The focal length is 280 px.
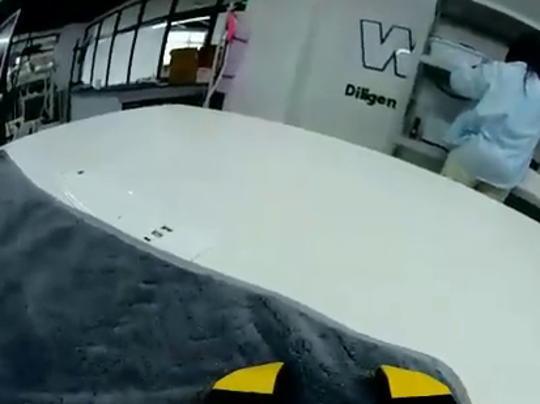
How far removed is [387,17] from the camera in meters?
1.80

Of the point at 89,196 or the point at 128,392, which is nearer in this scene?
the point at 128,392

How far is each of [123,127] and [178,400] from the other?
24.33 inches

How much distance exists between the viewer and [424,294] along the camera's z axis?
17.8 cm

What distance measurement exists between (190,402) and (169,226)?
153 millimetres

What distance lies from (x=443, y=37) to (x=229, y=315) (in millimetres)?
2422

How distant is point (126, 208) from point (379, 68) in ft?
7.54

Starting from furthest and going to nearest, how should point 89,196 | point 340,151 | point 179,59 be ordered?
1. point 179,59
2. point 340,151
3. point 89,196

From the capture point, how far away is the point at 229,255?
19.5 centimetres

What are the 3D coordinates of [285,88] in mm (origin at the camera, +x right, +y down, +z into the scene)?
(98, -981, 2263)

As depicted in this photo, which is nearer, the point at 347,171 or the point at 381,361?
the point at 381,361

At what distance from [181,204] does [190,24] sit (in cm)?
414.9

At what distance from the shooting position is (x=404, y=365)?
0.10m

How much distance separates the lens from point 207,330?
0.391ft

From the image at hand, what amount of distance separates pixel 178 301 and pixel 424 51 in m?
2.40

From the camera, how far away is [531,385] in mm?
91

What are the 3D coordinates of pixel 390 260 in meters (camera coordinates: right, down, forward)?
(0.100, 0.048, 0.214)

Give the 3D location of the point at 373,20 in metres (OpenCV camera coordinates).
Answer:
(0.751, -1.569, 1.866)

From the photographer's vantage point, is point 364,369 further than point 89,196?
No

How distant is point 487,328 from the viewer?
144 millimetres

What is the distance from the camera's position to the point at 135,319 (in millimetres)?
118

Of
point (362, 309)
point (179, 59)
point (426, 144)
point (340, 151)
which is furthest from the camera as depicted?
point (179, 59)

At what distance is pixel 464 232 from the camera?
0.30 metres
